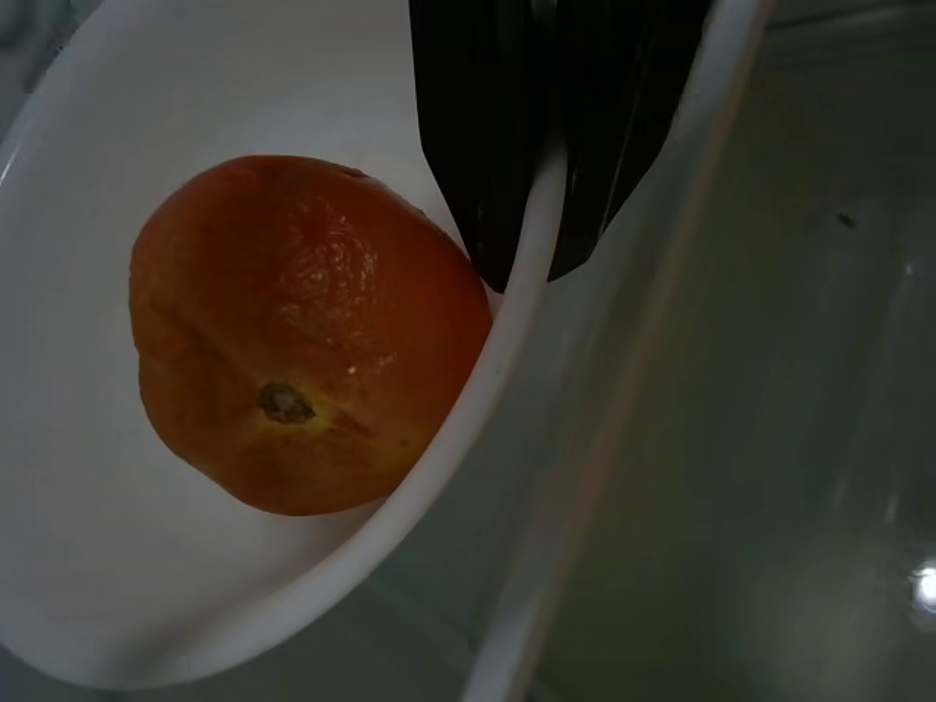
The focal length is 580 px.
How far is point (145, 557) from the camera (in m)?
0.122
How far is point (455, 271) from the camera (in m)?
0.096
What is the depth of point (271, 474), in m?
0.096
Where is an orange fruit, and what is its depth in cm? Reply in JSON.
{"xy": [300, 373], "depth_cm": 9.0}
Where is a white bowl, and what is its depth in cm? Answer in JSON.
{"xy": [177, 587], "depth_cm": 11.4}
